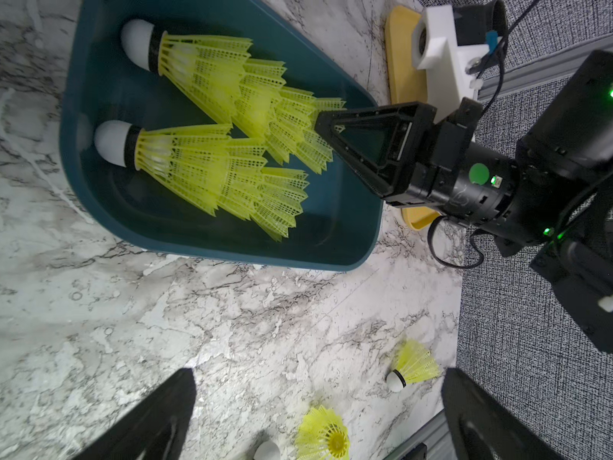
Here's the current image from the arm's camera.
* **the spot at pixel (372,221) depth (from camera):** 263 mm
* **camera depth of the spot at pixel (522,342):** 546 mm
* **closer to camera (the spot at pixel (565,262) vs the spot at pixel (469,371)):** the spot at pixel (565,262)
* **spatial distance the spot at pixel (134,78) to the spot at pixel (372,221):** 223 mm
